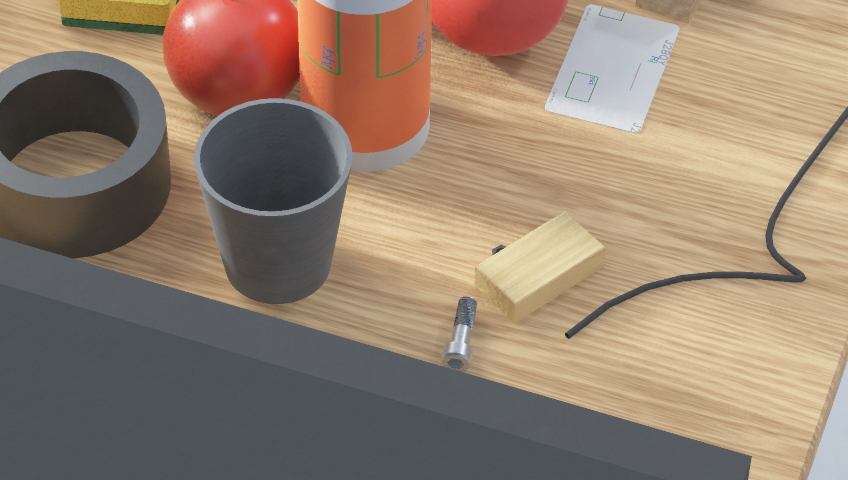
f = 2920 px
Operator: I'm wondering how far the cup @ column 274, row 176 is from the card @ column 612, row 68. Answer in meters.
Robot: 0.22 meters
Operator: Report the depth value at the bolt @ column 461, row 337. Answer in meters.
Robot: 1.47 meters
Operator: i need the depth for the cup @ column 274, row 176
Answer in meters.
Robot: 1.51 meters
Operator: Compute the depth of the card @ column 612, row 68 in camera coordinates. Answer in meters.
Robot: 1.60 meters
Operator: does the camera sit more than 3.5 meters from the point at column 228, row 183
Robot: No
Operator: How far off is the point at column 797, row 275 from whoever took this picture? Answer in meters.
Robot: 1.51 meters
